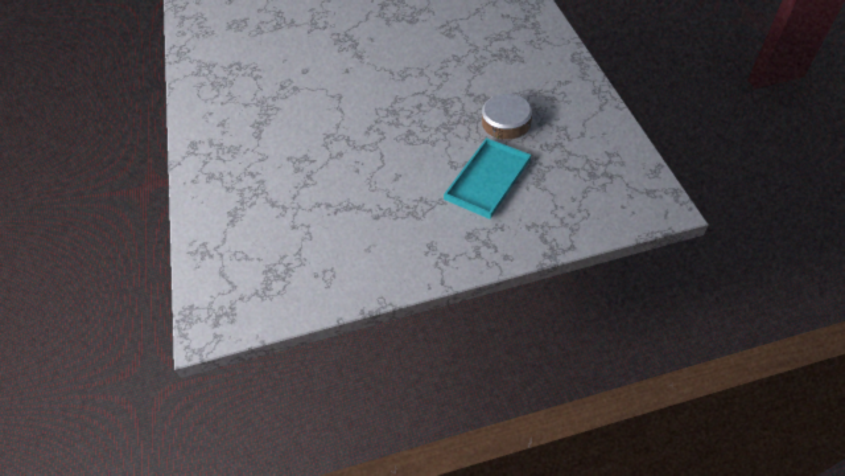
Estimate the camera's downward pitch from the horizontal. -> about 54 deg
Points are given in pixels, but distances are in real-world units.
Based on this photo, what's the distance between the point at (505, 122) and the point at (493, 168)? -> about 8 centimeters
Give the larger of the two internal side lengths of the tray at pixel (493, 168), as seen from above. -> about 13 centimeters
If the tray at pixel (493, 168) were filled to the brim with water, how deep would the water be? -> about 1 centimeter
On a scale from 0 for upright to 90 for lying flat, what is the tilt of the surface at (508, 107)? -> about 90 deg
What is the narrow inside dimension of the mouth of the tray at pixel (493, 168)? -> about 8 centimeters
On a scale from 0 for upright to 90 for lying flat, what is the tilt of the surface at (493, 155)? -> about 89 deg
